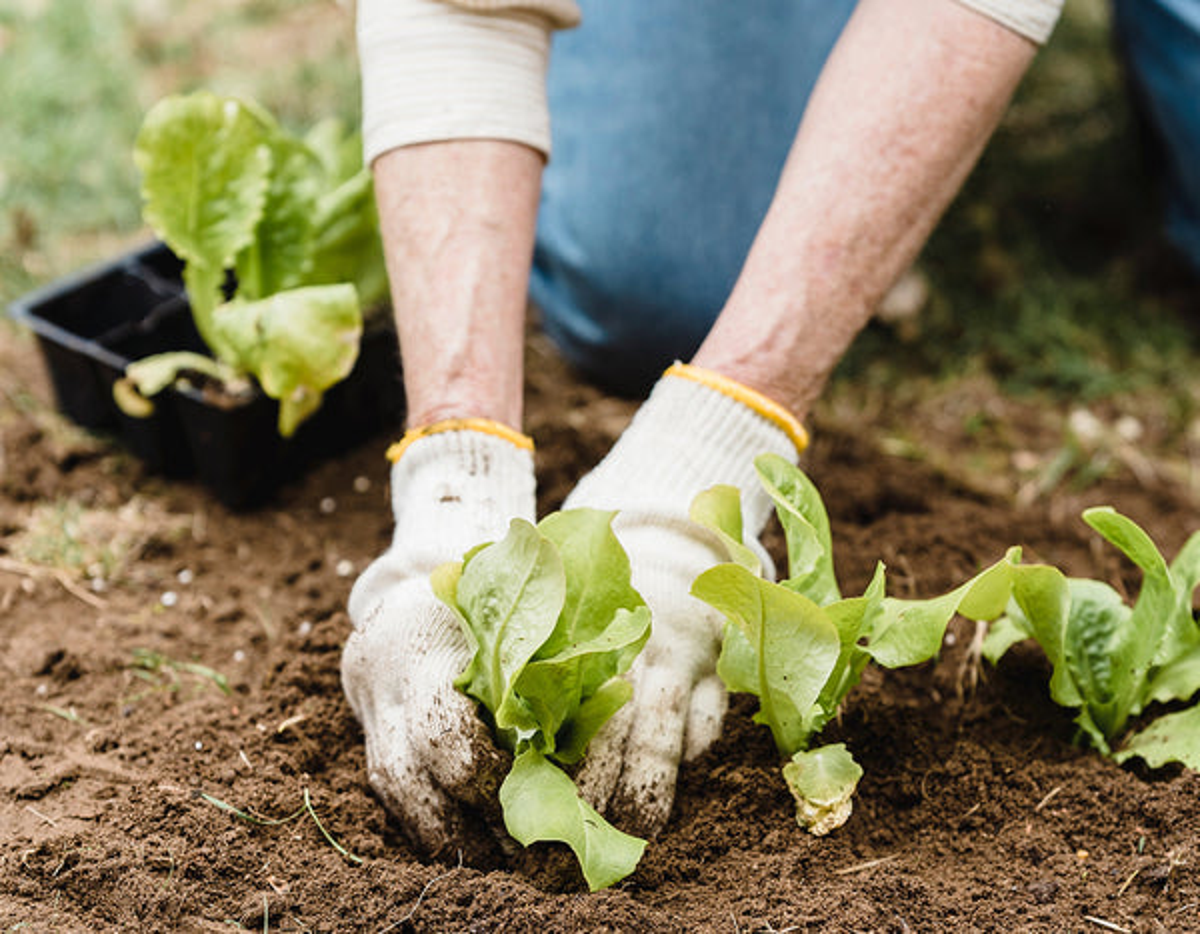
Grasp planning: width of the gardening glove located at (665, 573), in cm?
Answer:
9.8
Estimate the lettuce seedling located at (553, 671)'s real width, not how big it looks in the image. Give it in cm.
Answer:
7.3
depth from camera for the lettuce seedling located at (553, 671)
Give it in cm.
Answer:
72.2
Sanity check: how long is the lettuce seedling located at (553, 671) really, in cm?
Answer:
14.7
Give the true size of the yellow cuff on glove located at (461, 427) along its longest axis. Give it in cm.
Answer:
6.4
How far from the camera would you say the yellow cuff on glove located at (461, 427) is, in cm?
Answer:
82.8
